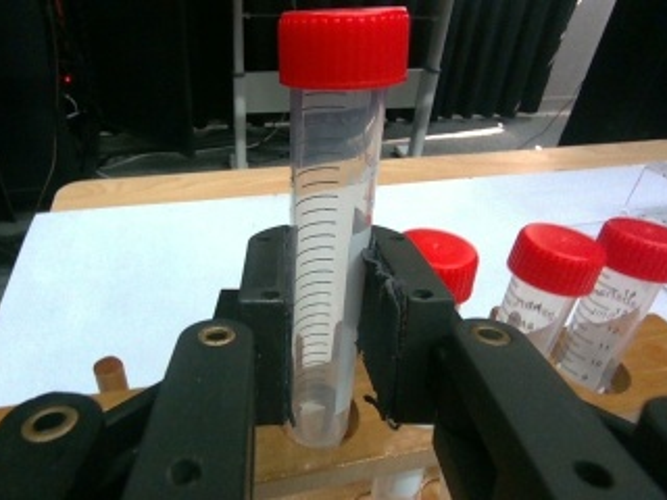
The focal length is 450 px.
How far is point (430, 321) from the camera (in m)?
0.07
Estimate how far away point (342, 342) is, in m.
0.09
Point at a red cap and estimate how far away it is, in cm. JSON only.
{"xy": [342, 46], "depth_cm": 6.1}
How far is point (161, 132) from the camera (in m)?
1.70
